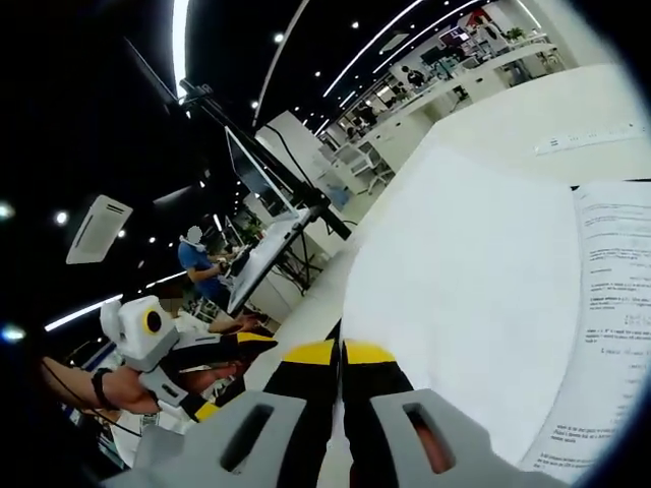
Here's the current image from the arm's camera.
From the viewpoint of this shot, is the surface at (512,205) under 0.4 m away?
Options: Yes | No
Yes
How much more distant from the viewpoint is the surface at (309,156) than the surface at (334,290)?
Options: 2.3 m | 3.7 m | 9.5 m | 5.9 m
3.7 m
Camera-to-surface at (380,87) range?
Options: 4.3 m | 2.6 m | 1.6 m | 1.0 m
4.3 m
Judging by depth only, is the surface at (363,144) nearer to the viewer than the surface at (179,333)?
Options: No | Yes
No
